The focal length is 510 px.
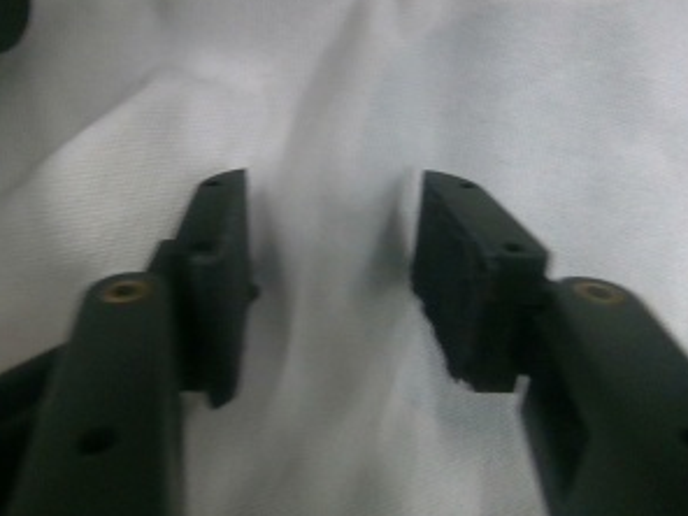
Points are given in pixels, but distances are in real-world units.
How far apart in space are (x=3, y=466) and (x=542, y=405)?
7.4 centimetres

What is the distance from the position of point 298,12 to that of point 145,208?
6.6cm

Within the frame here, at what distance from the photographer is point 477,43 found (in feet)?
0.452

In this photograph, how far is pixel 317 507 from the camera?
0.111 m

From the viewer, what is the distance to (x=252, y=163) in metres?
0.124

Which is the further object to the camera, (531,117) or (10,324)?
(531,117)

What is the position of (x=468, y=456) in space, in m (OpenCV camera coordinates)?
(0.028, 0.046, 0.118)

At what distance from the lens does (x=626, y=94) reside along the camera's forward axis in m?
0.141

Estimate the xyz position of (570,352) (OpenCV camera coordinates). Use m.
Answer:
(0.029, 0.012, 0.068)

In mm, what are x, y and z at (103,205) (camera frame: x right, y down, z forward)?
(-55, -12, 111)

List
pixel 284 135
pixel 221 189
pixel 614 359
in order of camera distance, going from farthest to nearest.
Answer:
pixel 284 135, pixel 221 189, pixel 614 359

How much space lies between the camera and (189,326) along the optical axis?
0.081m

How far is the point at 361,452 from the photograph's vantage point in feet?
0.377

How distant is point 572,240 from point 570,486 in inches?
3.15

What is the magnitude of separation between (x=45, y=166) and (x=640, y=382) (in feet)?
0.406

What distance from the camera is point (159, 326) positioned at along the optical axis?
0.221 feet

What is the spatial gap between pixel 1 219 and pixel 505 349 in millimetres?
111

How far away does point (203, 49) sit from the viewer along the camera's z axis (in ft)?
0.417

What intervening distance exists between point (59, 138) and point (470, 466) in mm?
124

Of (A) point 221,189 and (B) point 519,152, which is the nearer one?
(A) point 221,189

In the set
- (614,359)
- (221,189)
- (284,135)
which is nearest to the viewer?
(614,359)

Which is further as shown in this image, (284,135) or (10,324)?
(284,135)

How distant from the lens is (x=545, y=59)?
0.140 meters
